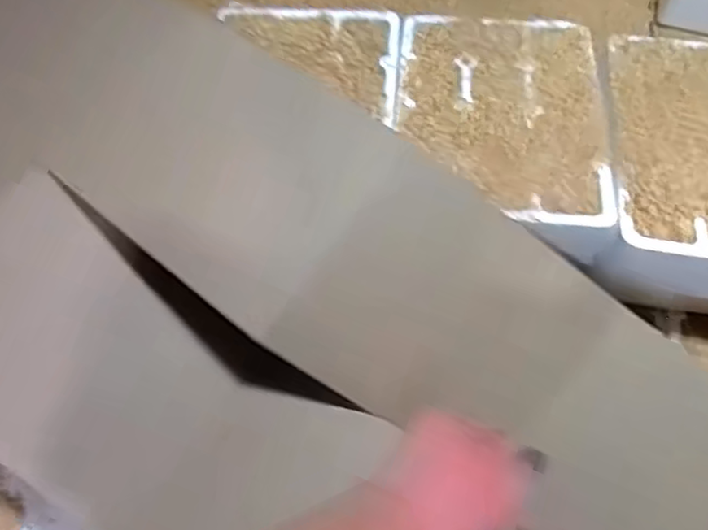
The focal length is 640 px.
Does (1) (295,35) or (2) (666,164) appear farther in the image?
(1) (295,35)

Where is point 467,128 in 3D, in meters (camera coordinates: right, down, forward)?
(0.102, -0.126, 0.565)

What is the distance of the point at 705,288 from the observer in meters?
0.534

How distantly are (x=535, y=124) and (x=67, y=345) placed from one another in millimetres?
460

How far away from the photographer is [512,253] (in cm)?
50.9

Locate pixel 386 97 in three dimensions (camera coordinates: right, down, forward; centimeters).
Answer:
(2.9, -15.4, 56.2)

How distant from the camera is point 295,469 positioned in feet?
1.781

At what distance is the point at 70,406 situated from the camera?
0.583 meters

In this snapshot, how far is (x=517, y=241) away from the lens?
0.509m

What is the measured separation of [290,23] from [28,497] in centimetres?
51.5

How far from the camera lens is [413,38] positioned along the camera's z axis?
622mm

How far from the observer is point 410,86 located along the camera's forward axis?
1.935 ft

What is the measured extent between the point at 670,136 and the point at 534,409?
10.26 inches

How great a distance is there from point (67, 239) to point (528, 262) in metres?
0.386

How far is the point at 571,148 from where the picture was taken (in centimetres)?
55.0

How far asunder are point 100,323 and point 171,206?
12.5 cm

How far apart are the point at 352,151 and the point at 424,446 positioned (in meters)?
0.241

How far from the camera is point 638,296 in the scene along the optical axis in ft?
1.835

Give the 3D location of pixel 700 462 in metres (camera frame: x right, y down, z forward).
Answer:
(0.271, 0.151, 0.530)
